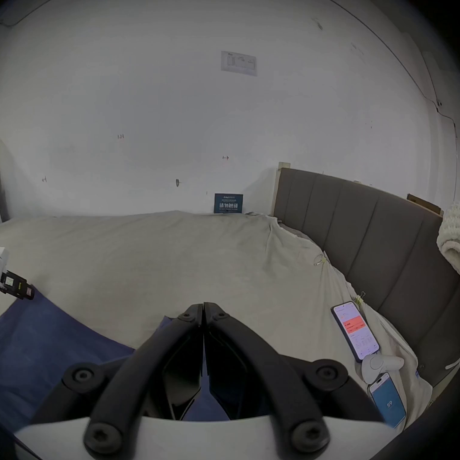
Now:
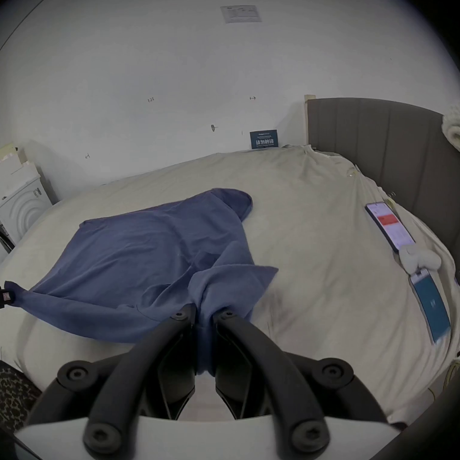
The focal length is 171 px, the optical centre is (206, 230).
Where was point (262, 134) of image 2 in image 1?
[227, 197]
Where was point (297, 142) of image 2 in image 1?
[261, 209]
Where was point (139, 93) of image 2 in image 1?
[111, 125]
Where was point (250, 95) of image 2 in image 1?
[223, 154]
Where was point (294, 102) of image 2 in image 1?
[268, 168]
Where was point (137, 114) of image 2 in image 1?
[103, 149]
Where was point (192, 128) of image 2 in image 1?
[155, 178]
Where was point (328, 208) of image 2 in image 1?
[291, 315]
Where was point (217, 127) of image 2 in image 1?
[182, 183]
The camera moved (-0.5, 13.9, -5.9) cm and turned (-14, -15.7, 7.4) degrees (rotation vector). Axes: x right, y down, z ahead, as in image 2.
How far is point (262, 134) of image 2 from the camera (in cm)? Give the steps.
Same point in image 1: (227, 197)
Lens distortion: too large to triangulate
Estimated depth ≈ 93.1 cm
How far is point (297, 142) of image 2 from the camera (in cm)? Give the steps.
Same point in image 1: (261, 209)
Lens distortion: too large to triangulate
Estimated depth ≈ 92.7 cm
